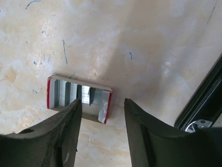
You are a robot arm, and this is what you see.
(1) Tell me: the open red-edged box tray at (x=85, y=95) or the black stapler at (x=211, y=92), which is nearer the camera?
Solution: the black stapler
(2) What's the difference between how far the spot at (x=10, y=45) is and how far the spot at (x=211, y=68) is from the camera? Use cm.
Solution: approximately 3.0 cm
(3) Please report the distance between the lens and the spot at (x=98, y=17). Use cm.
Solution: approximately 13.7 cm
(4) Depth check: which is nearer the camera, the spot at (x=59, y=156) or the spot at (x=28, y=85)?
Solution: the spot at (x=59, y=156)
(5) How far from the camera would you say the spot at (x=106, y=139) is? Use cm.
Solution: approximately 17.7 cm
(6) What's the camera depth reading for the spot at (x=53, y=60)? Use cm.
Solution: approximately 15.9 cm
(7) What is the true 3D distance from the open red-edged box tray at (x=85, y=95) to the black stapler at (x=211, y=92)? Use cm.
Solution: approximately 11.7 cm
